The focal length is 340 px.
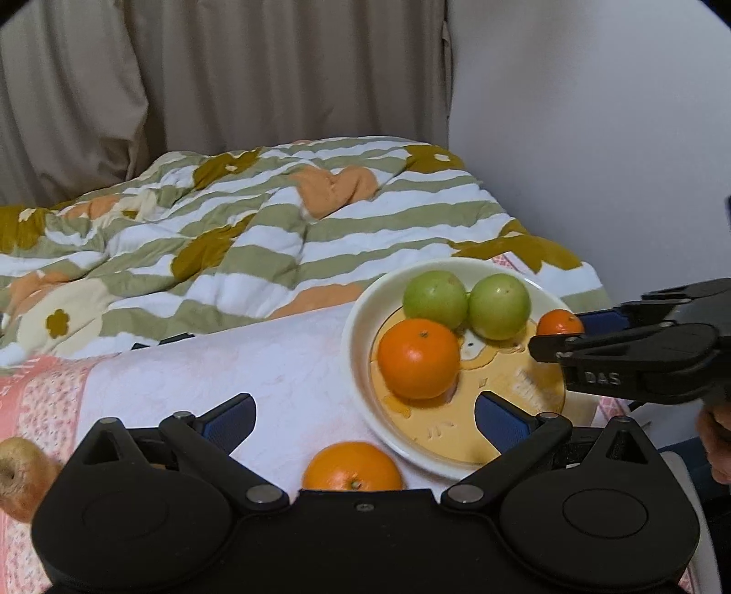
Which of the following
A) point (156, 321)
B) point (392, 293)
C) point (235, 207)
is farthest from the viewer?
point (235, 207)

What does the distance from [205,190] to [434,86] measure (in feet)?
2.948

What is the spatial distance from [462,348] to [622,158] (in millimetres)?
637

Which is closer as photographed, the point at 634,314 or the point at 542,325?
the point at 634,314

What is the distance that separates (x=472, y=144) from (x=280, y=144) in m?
0.684

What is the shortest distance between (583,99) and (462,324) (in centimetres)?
70.5

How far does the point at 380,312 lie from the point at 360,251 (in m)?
0.416

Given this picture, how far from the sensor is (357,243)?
697 mm

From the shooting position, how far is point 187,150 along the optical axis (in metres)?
1.081

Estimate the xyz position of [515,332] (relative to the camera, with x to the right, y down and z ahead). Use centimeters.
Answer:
(12.2, 1.1, 26.1)

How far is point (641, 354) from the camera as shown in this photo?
11.2 cm

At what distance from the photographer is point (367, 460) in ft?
0.575

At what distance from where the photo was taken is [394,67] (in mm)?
1063

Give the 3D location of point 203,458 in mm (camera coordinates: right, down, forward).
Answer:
(-40, 35, 73)

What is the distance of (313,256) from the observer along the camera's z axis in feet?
2.212

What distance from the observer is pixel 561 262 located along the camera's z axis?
485 mm

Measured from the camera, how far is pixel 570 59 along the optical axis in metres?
0.515

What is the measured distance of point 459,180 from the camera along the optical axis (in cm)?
83.7

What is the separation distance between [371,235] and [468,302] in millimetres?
479

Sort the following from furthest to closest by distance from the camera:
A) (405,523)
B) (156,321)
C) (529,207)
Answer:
(529,207), (156,321), (405,523)

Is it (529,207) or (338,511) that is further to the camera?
(529,207)

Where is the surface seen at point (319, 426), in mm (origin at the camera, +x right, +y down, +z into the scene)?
(-33, 77, 234)

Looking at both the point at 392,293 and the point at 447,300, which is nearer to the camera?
the point at 447,300
